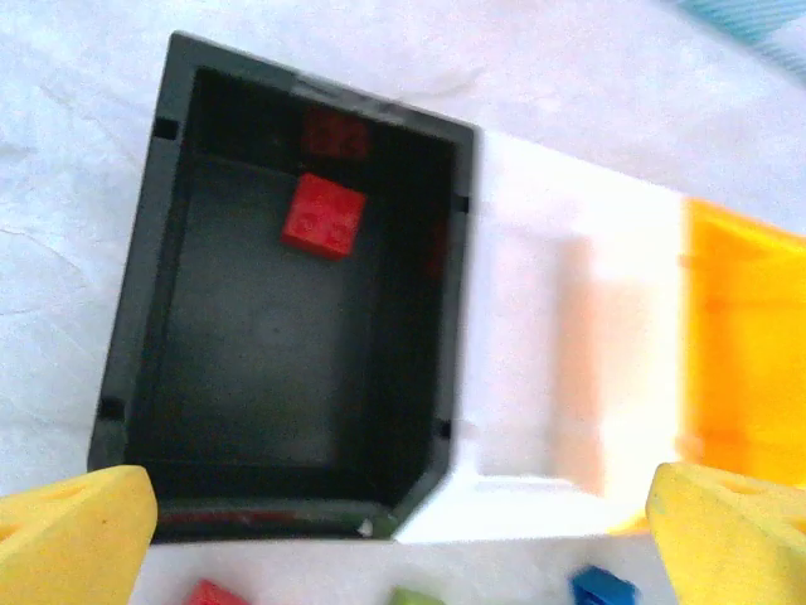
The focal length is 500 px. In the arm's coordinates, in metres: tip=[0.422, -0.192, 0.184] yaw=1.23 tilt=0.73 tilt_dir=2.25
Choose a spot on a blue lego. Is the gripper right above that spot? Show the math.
Blue lego: at (595, 586)
Spot straight below the gripper: (258, 423)
Gap right in the picture ~ 0.195 m
Gap up in the picture ~ -0.102 m
Picture right, in the arm's axes = (cos(yaw), sin(yaw)) = (cos(1.23), sin(1.23)) = (0.334, 0.942)
Picture up, in the arm's axes = (-sin(yaw), cos(yaw)) = (-0.942, 0.334)
Move = gap right * picture right + gap up * picture up = 0.195 * (0.334, 0.942) + (-0.102) * (-0.942, 0.334) = (0.161, 0.150) m
Target = tip + move = (0.422, -0.192) + (0.161, 0.150) = (0.583, -0.042) m
Distance to move = sqrt(0.161**2 + 0.150**2) = 0.220 m
Lined up (within 0.02 m)? 0.220 >= 0.02, so no
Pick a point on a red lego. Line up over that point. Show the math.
Red lego: at (323, 219)
Spot straight below the gripper: (258, 423)
Gap right in the picture ~ 0.023 m
Gap up in the picture ~ 0.096 m
Picture right, in the arm's axes = (cos(yaw), sin(yaw)) = (cos(1.23), sin(1.23)) = (0.334, 0.942)
Picture up, in the arm's axes = (-sin(yaw), cos(yaw)) = (-0.942, 0.334)
Move = gap right * picture right + gap up * picture up = 0.023 * (0.334, 0.942) + 0.096 * (-0.942, 0.334) = (-0.083, 0.054) m
Target = tip + move = (0.422, -0.192) + (-0.083, 0.054) = (0.339, -0.138) m
Distance to move = sqrt((-0.083)**2 + 0.054**2) = 0.099 m
Lined up to begin with (within 0.02 m)? 0.099 >= 0.02, so no
